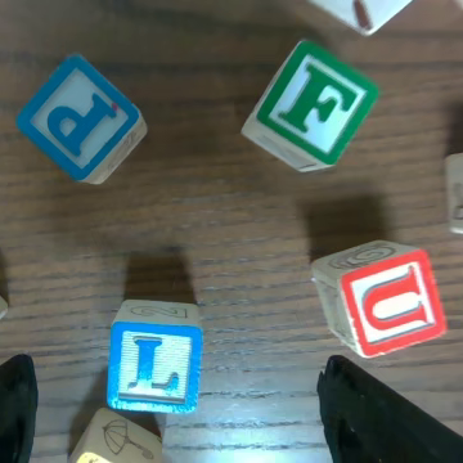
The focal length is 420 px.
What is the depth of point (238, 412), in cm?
17.0
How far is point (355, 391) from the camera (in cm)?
7.7
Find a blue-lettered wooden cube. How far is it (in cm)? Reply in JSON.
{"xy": [82, 122], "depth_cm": 13.1}
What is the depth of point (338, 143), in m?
0.132
